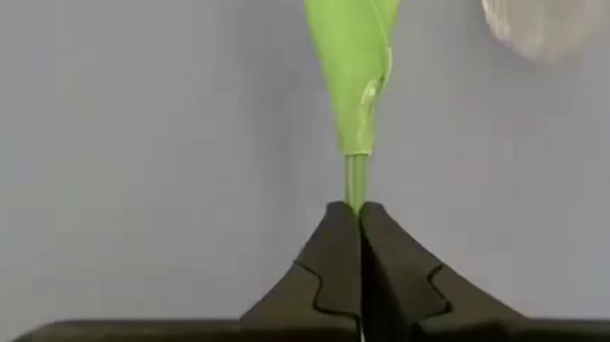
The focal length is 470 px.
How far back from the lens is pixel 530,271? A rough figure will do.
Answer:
It's 18 cm away.
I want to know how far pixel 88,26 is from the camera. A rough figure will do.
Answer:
I'd estimate 19 cm.
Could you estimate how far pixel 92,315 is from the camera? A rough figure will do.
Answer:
18 cm.
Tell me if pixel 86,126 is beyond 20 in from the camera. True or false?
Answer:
false
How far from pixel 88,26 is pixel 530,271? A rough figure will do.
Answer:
I get 21 cm.
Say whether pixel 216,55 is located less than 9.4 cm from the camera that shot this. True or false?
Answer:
false
